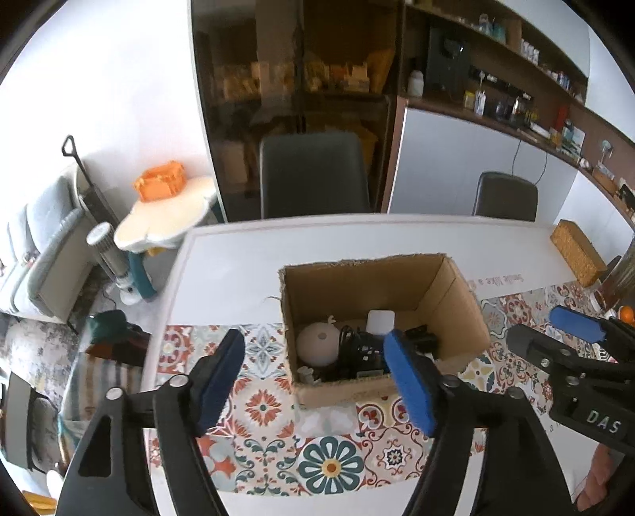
If I'm looking through this camera, how far away is the spot at pixel (173, 351)? Use a full sentence.
Answer: The distance from the camera to the spot at pixel (173, 351) is 0.368 meters.
Which one is farther, camera-wise: the spot at pixel (251, 163) or the spot at pixel (166, 305)? Use a full sentence.
Answer: Between the spot at pixel (251, 163) and the spot at pixel (166, 305), the more distant from the lens is the spot at pixel (251, 163).
depth check: the spot at pixel (210, 375) vs the spot at pixel (169, 245), which is farther
Use a full sentence.
Answer: Of the pair the spot at pixel (210, 375) and the spot at pixel (169, 245), the one farther out is the spot at pixel (169, 245).
Estimate depth: the spot at pixel (342, 290). Use a full sentence.
Answer: The spot at pixel (342, 290) lies at roughly 0.339 meters from the camera.
distance from the spot at pixel (342, 290) to the spot at pixel (251, 163)? Use a full sentence.
Answer: The straight-line distance between the spot at pixel (342, 290) and the spot at pixel (251, 163) is 1.041 meters.
How far into the scene is the spot at pixel (443, 157), counting from the camera? Use a full sentence.
Answer: Seen from the camera, the spot at pixel (443, 157) lies at a depth of 0.910 meters.
Straight-line distance, the spot at pixel (443, 157) to the spot at pixel (166, 305)? Use a full sentence.
Answer: The spot at pixel (443, 157) and the spot at pixel (166, 305) are 1.162 meters apart.
